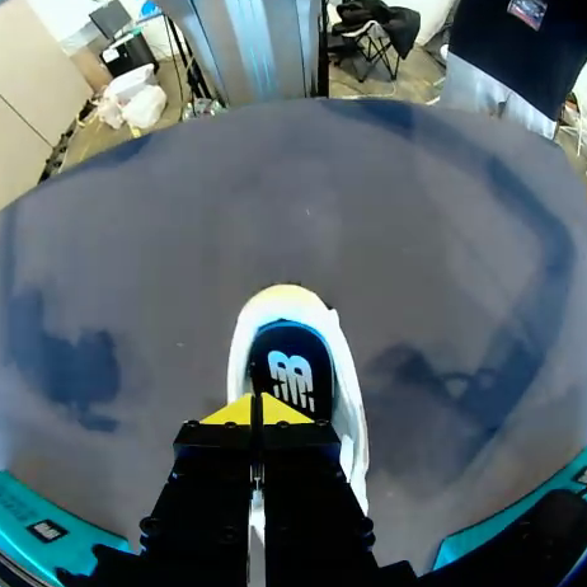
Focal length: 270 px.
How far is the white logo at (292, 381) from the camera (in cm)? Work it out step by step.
Real size ~ 2.6 cm
Endpoints: (276, 383), (312, 380)
Apparent size = sqrt((312 - 276)**2 + (383 - 380)**2) = 36 px
Distance from the camera = focal length * real size / apparent size = 270 * 2.6 / 36 = 19.5 cm
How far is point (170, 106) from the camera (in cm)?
154.2
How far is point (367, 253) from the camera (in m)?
0.266
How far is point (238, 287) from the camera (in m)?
0.280
